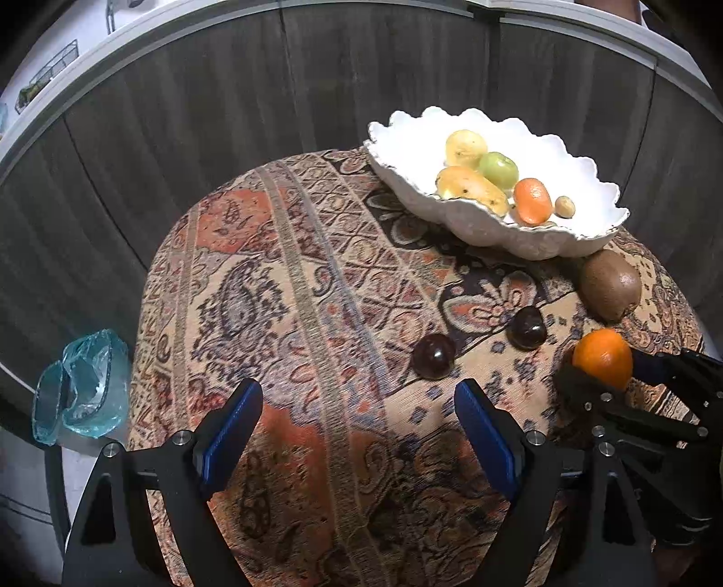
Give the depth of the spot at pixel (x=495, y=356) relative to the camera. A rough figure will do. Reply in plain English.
From the lens, the spot at pixel (x=495, y=356) is about 0.16 metres away.
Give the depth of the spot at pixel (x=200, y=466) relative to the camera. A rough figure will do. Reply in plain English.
From the lens, the spot at pixel (x=200, y=466) is about 0.06 metres away.
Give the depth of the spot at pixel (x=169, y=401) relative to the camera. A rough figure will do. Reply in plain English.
From the lens, the spot at pixel (x=169, y=401) is about 0.15 metres away.
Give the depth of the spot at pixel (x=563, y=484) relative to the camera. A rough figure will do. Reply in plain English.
From the lens, the spot at pixel (x=563, y=484) is about 0.05 metres away.
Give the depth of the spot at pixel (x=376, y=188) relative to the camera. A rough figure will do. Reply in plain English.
From the lens, the spot at pixel (x=376, y=188) is about 0.29 metres away.
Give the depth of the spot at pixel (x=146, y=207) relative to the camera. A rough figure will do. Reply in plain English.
From the lens, the spot at pixel (x=146, y=207) is about 0.38 metres away.
